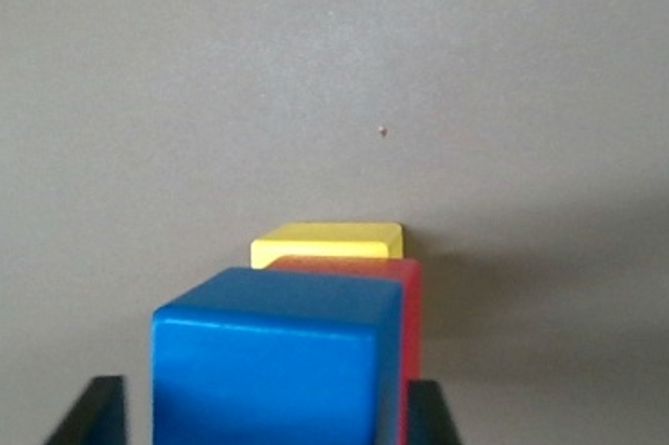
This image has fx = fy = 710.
- Is the blue block at pixel x=273, y=404 at a distance of less than 6 cm from the tips of the gripper fingers? (Y/N)
- Y.
